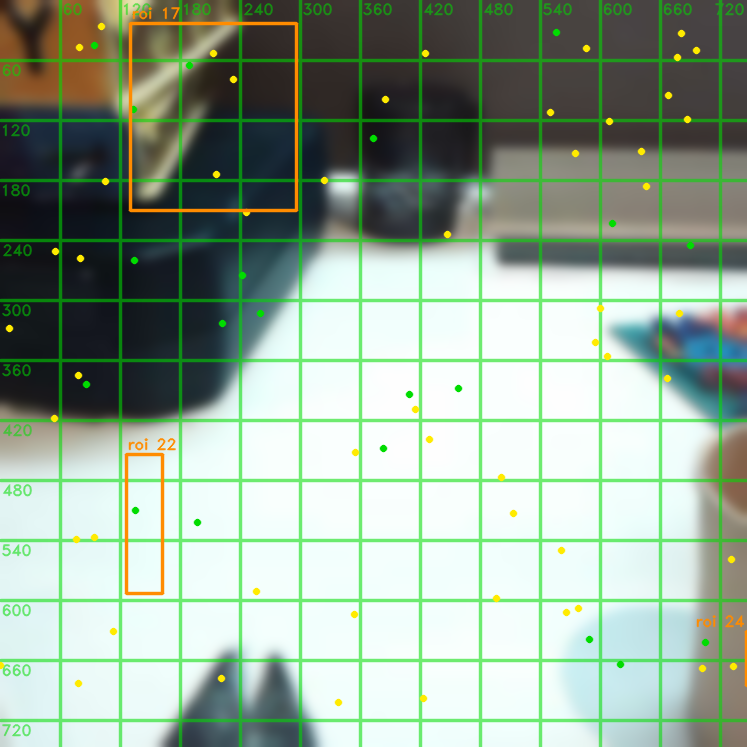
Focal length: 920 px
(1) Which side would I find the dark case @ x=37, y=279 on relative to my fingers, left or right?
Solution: left
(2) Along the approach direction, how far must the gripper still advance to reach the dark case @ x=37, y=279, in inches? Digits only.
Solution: 12.1
